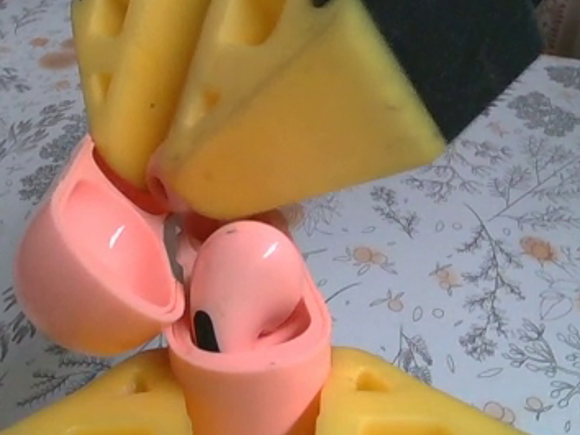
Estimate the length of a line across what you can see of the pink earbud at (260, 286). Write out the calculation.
Physical size ≈ 1.5 cm
Edges: (190, 286), (303, 286)
Apparent size = 303 - 190 = 113 px
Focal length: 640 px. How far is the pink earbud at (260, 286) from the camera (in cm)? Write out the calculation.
Depth = focal length · physical size / apparent size = 640 · 1.5 / 113 = 8.5 cm
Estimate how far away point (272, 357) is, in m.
0.07
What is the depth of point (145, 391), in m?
0.08
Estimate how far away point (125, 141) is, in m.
0.11
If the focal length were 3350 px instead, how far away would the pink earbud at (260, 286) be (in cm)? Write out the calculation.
Depth = focal length · physical size / apparent size = 3350 · 1.5 / 113 = 44.5 cm
